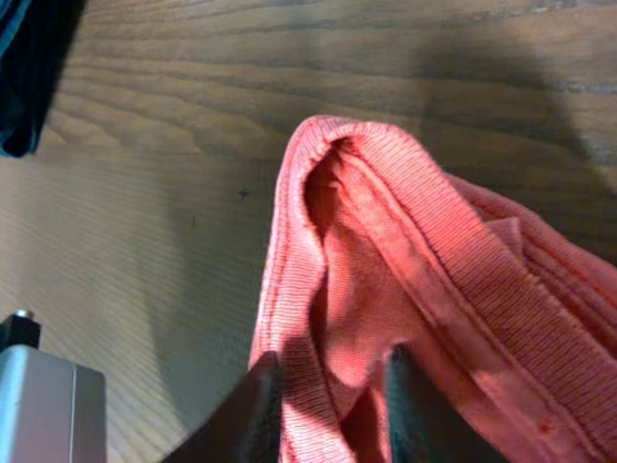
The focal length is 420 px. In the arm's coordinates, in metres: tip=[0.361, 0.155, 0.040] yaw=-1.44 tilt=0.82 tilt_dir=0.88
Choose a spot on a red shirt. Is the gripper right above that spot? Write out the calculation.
Red shirt: pixel (440, 296)
Going straight down, the gripper lands at: (330, 382)
Error right in the image ≈ 0.024 m
Error up in the image ≈ 0.020 m
Image right, in the arm's axes = (cos(yaw), sin(yaw)) = (cos(-1.44), sin(-1.44)) = (0.130, -0.991)
Image up, in the arm's axes = (-sin(yaw), cos(yaw)) = (0.991, 0.130)
Move = error right * image right + error up * image up = 0.024 * (0.130, -0.991) + 0.020 * (0.991, 0.130) = (0.023, -0.021) m
New position = tip + move = (0.361, 0.155) + (0.023, -0.021) = (0.384, 0.134) m
Distance to move = sqrt(0.023^2 + (-0.021)^2) = 0.031 m
Lined up (within 0.02 m)? 0.031 >= 0.02, so no
